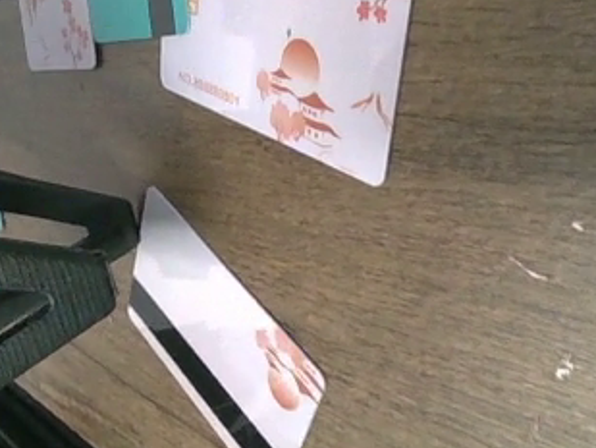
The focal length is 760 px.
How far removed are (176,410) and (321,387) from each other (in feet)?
0.263

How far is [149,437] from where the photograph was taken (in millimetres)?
266

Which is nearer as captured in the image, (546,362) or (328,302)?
(546,362)

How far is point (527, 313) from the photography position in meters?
0.132

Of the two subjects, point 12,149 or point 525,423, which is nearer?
point 525,423

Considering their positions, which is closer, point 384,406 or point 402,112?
point 402,112

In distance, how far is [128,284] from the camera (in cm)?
25.4

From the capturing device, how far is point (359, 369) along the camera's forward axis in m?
0.170

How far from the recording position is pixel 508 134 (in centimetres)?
12.8

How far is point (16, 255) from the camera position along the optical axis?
0.179 meters

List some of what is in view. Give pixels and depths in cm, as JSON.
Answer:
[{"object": "white VIP card", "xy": [298, 22], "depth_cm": 16.2}]

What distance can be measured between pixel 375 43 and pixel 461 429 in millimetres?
79

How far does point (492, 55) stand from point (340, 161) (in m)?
0.044

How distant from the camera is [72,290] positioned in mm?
185

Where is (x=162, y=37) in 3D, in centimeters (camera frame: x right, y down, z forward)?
(-3.6, -5.0, 20.5)

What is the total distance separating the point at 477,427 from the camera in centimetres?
14.7

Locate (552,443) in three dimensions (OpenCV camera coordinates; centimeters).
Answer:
(4.6, 4.0, 13.3)

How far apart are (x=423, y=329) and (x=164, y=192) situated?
0.099m
